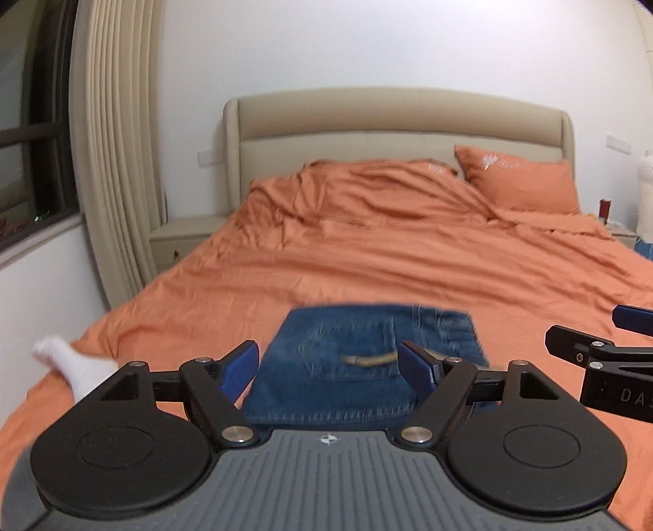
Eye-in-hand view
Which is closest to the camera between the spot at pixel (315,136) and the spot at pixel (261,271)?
The spot at pixel (261,271)

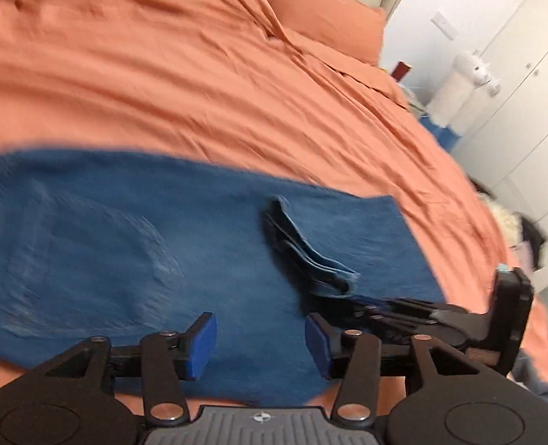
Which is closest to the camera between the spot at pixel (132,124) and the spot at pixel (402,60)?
The spot at pixel (132,124)

